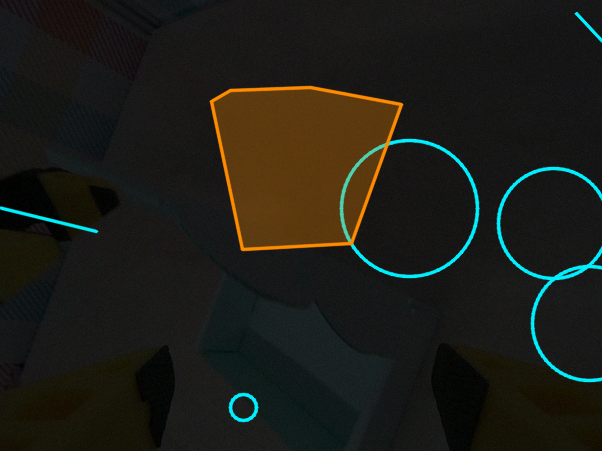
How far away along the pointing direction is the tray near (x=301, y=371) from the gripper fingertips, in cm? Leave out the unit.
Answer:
12.4
